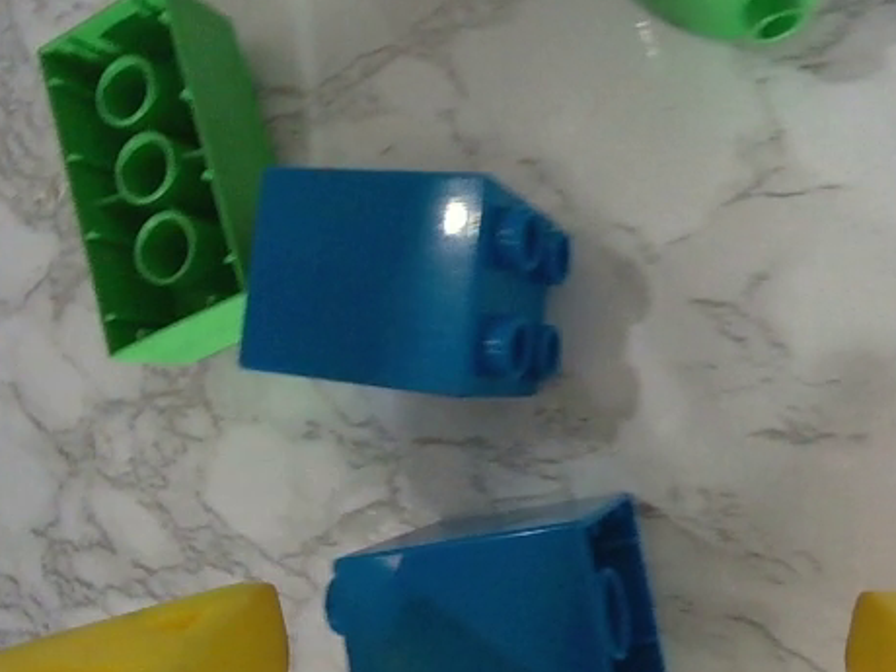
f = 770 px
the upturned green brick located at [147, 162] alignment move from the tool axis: 7.9 cm to the left and 4.2 cm up
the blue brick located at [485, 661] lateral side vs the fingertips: left
